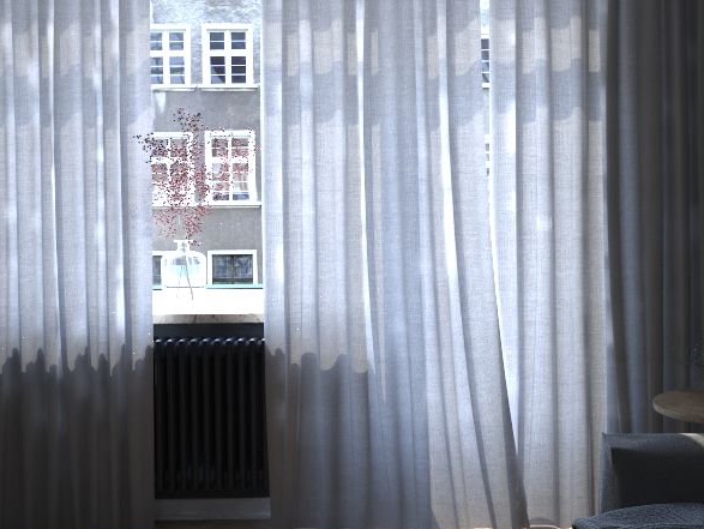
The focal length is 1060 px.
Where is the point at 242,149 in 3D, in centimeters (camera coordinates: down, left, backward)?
(-49, 46, -456)

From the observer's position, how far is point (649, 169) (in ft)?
13.1

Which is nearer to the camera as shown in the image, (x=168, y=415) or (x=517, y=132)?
(x=517, y=132)

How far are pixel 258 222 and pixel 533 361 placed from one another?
52.1 inches

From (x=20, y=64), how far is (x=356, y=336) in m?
1.66

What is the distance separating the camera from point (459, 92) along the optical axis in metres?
4.03

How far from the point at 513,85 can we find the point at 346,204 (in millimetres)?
797

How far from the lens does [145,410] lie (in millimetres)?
4273

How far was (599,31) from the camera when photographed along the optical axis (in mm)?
3977

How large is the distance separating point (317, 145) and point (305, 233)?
0.35 meters

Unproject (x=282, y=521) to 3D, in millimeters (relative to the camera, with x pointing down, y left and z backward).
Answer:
(1000, 266, -4259)

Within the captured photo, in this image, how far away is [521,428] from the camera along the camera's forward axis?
4099 mm

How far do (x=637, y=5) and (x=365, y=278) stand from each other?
1.50 meters

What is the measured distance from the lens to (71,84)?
4209 mm

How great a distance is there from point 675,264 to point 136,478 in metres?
2.24

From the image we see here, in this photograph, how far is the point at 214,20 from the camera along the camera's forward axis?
454cm

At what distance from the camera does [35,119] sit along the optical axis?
4.24m

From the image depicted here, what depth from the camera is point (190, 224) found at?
4367 millimetres

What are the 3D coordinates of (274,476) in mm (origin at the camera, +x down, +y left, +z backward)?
(826, 299, -4250)

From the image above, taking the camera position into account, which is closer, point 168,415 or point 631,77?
point 631,77
